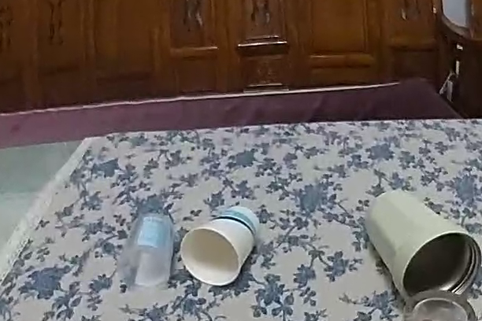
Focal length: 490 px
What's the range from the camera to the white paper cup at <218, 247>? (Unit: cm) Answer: Maybe 51.0 centimeters.
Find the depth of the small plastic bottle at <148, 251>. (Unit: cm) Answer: 50.5 centimeters.
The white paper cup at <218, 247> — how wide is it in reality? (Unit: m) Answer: Looks like 0.062 meters.
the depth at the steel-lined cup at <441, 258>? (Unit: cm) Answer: Looks like 50.4 centimeters.
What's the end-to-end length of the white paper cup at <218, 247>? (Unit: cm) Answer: 9.6 centimeters.
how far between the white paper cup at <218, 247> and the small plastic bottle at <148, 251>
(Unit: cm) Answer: Looks like 7.6 centimeters.
